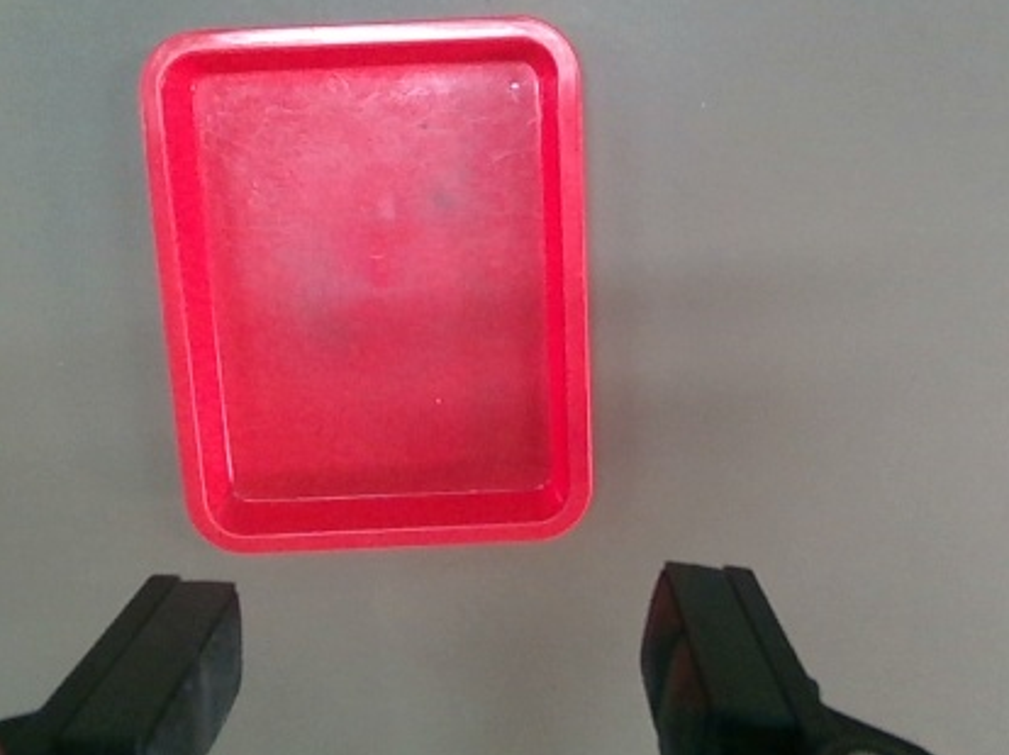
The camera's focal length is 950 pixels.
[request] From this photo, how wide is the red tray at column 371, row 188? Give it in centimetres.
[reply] 26.5 cm
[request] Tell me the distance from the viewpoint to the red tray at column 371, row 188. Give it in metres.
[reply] 0.605 m
